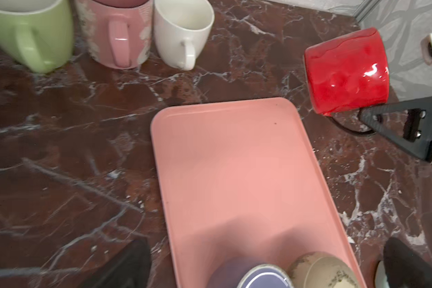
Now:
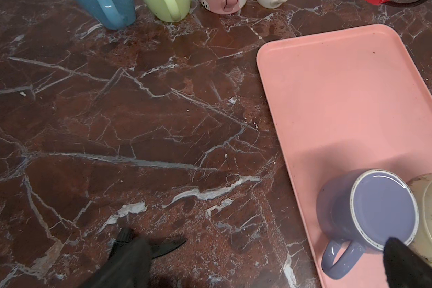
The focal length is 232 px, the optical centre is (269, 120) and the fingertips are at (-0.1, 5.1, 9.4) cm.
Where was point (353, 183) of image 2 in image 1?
[237, 285]
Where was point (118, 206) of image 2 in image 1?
out of view
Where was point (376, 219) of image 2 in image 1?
out of view
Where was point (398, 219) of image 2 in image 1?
out of view
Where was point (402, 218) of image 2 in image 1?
out of view
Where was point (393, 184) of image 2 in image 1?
[275, 281]
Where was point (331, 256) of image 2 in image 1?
out of view
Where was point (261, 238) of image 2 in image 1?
out of view
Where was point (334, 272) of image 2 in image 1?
out of view
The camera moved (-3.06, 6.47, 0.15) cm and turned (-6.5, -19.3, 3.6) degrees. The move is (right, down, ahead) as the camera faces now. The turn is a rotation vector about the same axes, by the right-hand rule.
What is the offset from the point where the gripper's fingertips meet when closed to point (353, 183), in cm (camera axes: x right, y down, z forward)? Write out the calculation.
In image 1: (237, 285)
Lens distortion: small, but non-square pixels can throw off triangulation
Depth by eye ≈ 24.0 cm
Right of the camera ≈ 8.8 cm
Down from the camera ≈ 6.1 cm
From the fingertips = (right, down, depth) - fingertips = (8.8, 6.1, 24.0) - (-0.1, 5.1, 9.4) = (8.9, 1.0, 14.6) cm
If I closed now, would that point be between the fingertips? no
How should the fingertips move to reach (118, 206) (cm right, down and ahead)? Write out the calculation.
In image 1: out of view, so can't triangulate
Depth by eye ≈ 28.2 cm
Right of the camera ≈ -18.4 cm
Down from the camera ≈ 9.8 cm
From the fingertips = (right, down, depth) - fingertips = (-18.4, 9.8, 28.2) - (-0.1, 5.1, 9.4) = (-18.3, 4.7, 18.8) cm
If I closed now, would that point be between the fingertips? no
